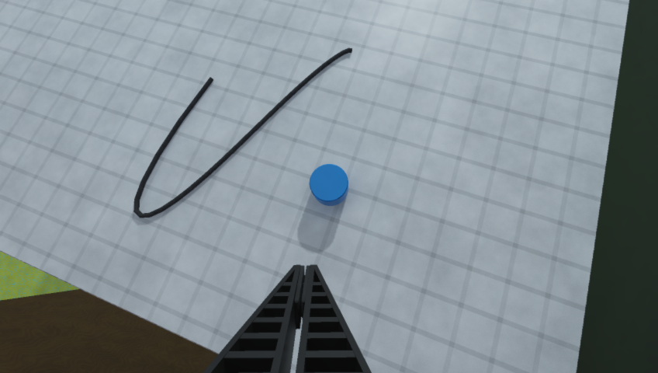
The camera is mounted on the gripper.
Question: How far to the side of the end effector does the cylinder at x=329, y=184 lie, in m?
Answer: 0.010 to the right

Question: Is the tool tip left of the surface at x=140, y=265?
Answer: No.

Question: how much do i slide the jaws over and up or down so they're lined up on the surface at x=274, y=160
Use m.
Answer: 0.064 to the left, then 0.000 up

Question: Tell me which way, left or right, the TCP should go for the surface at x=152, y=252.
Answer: left

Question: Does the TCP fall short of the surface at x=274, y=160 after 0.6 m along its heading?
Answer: No.

